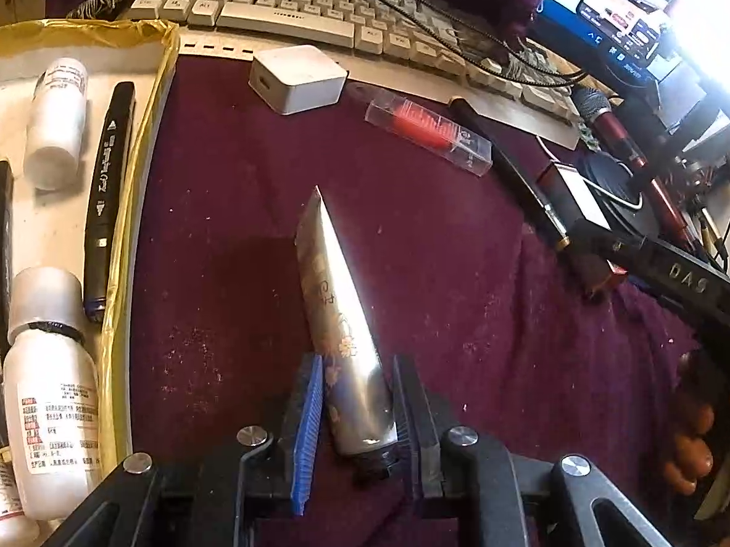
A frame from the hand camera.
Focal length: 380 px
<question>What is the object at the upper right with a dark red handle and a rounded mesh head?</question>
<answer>It is a microphone.</answer>
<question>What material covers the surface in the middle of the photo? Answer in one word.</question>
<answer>Cloth</answer>
<question>I'd like the distance from the camera to the white adapter seen at 297,78. I need it in mm. Just the number.</question>
<answer>198</answer>
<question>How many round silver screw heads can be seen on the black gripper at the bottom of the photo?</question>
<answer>There are four round silver screw heads on the gripper.</answer>
